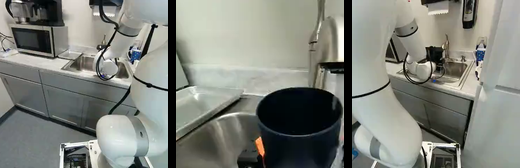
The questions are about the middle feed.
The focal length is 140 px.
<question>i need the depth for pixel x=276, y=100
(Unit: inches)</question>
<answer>5.9 in.</answer>
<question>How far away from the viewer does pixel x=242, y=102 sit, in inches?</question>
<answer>18.2 in.</answer>
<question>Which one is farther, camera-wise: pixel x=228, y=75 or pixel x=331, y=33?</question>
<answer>Pixel x=228, y=75.</answer>
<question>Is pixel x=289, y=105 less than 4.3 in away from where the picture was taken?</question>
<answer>No.</answer>
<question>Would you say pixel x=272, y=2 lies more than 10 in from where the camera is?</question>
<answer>Yes.</answer>
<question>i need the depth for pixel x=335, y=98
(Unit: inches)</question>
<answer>4.7 in.</answer>
